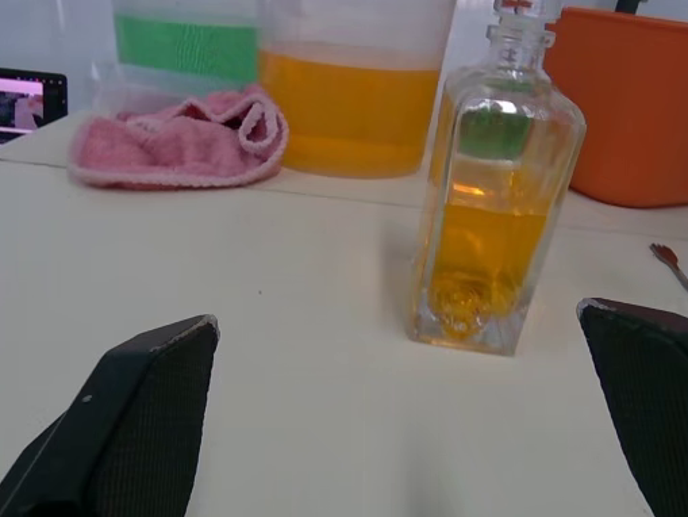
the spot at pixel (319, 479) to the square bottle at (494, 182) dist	13.7 centimeters
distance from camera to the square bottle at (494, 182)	22.7 centimeters
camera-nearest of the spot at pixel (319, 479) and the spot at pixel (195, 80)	the spot at pixel (319, 479)
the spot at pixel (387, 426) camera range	20.3 centimeters
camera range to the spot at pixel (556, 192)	22.9 centimeters
